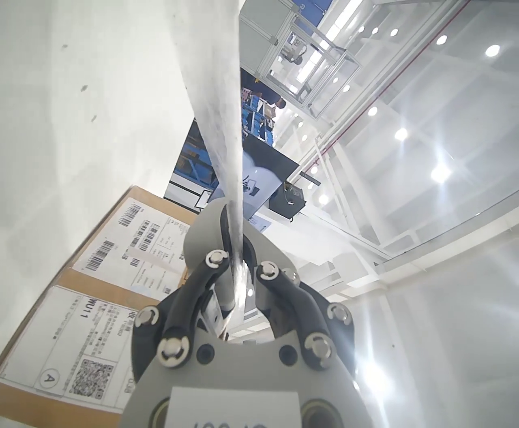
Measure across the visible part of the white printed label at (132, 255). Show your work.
Actual size: about 9.4 cm
Edges: (121, 286), (152, 208)
Size in pixels = sqrt((152 - 121)^2 + (286 - 208)^2) = 84 px
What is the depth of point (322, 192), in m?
5.217
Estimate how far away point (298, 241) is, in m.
4.732
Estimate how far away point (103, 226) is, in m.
0.196
